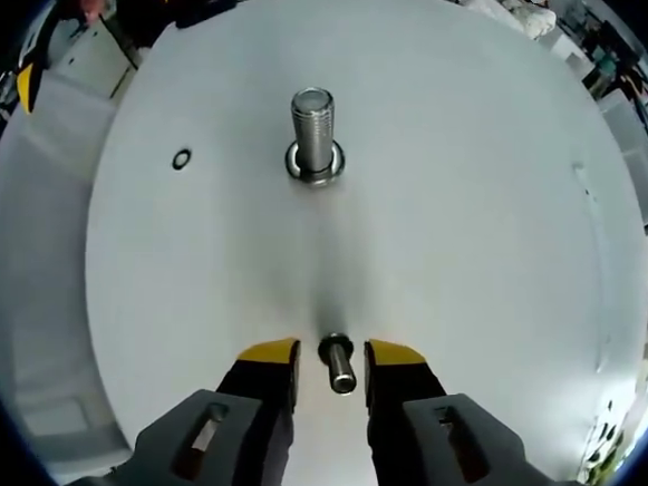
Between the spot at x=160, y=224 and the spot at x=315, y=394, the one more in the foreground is the spot at x=315, y=394.
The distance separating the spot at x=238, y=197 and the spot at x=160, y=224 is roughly 66 mm.
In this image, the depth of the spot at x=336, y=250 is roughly 141 mm.
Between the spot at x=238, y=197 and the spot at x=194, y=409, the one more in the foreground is the spot at x=194, y=409.
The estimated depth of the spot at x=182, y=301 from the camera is 134 mm.
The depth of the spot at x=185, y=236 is 142 mm.
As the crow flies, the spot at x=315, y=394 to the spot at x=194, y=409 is 89 mm.
